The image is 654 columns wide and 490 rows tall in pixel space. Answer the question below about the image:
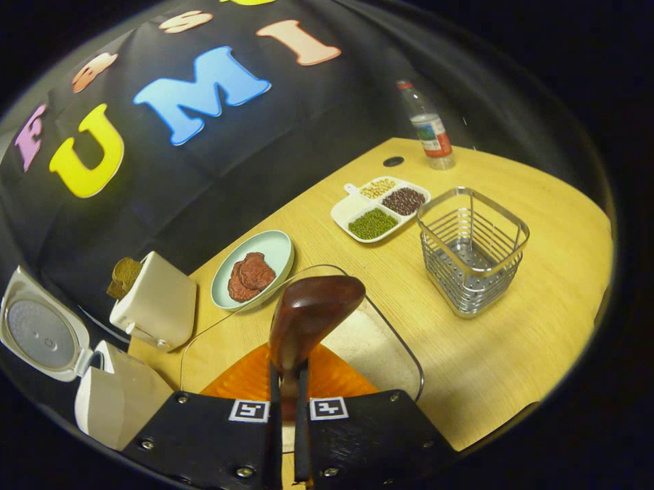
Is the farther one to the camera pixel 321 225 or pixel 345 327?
pixel 321 225

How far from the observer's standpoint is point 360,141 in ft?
2.064

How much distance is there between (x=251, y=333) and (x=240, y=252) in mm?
236

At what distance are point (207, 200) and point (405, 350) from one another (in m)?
0.624

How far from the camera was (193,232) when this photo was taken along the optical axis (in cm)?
58.2

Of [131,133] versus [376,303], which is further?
[131,133]

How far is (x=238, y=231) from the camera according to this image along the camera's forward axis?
0.637 meters

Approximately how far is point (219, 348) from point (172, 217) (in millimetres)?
472

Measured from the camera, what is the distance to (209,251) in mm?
635

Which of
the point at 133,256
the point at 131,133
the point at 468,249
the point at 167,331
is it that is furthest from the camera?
the point at 133,256

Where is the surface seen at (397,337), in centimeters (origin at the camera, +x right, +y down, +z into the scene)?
(8.3, 11.4, 21.4)

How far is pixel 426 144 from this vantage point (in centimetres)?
34.2

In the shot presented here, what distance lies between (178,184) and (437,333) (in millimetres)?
689

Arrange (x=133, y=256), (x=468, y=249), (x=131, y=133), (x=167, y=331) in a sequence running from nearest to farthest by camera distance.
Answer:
1. (x=468, y=249)
2. (x=167, y=331)
3. (x=131, y=133)
4. (x=133, y=256)

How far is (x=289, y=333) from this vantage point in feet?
0.268

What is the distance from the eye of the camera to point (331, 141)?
0.597m

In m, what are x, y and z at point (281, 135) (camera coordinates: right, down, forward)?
(-0.116, -0.356, 0.539)

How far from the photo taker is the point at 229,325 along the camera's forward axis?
33.5 cm

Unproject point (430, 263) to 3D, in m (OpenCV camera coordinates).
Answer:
(0.120, 0.023, 0.229)

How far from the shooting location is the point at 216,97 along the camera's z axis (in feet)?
1.363

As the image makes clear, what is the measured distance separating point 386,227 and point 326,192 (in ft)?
0.819

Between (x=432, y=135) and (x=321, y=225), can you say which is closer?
(x=432, y=135)

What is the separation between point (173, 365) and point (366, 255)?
457mm
